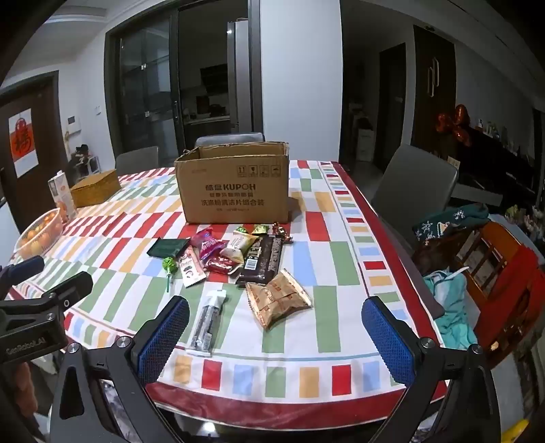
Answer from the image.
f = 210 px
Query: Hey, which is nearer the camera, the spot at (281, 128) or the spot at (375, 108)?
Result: It looks like the spot at (281, 128) is nearer.
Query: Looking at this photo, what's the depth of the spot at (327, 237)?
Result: The depth is 41 centimeters.
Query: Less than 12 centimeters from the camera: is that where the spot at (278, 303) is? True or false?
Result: false
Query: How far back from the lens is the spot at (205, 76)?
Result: 278 centimeters, roughly.
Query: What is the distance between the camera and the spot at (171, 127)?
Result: 157 centimeters.
